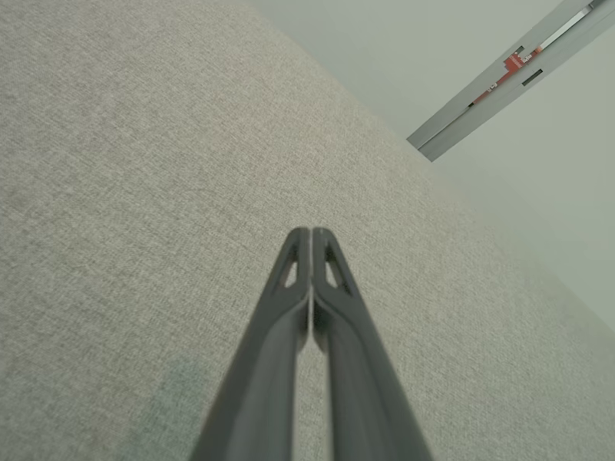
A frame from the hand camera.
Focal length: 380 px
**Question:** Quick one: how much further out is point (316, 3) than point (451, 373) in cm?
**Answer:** approximately 38.4 cm

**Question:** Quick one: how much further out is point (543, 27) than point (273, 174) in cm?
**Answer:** approximately 34.0 cm

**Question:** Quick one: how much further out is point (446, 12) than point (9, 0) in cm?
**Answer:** approximately 40.2 cm

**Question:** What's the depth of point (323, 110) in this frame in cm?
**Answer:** approximately 32.1 cm

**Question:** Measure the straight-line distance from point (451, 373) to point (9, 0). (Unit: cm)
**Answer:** approximately 33.2 cm

